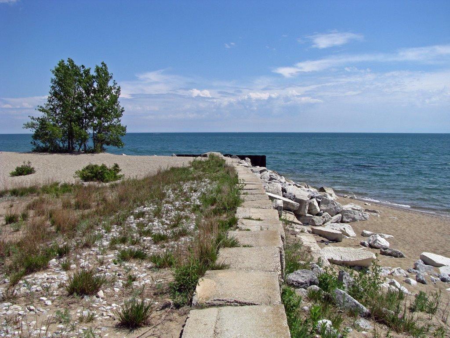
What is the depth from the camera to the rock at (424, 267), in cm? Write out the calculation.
Edges: (415, 262), (433, 272)
True size parallel to the image plane: about 40.9 cm
Size in the image = sqrt((433 - 415)^2 + (272 - 262)^2) = 21 px
Focal length: about 310 px
Depth = focal length * true size / size in the image = 310 * 40.9 / 21 = 603.8 cm
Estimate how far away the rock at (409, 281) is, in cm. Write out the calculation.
Edges: (404, 278), (416, 284)
True size parallel to the image plane: about 22.8 cm
Size in the image = sqrt((416 - 404)^2 + (284 - 278)^2) = 13 px
Depth = focal length * true size / size in the image = 310 * 22.8 / 13 = 543.7 cm
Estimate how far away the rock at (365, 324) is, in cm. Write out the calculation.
Edges: (355, 320), (372, 329)
True size parallel to the image plane: about 19.6 cm
Size in the image = sqrt((372 - 355)^2 + (329 - 320)^2) = 19 px
Depth = focal length * true size / size in the image = 310 * 19.6 / 19 = 319.8 cm
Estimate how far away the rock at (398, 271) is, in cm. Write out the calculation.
Edges: (389, 273), (408, 274)
True size parallel to the image plane: about 36.3 cm
Size in the image = sqrt((408 - 389)^2 + (274 - 273)^2) = 19 px
Depth = focal length * true size / size in the image = 310 * 36.3 / 19 = 592.3 cm
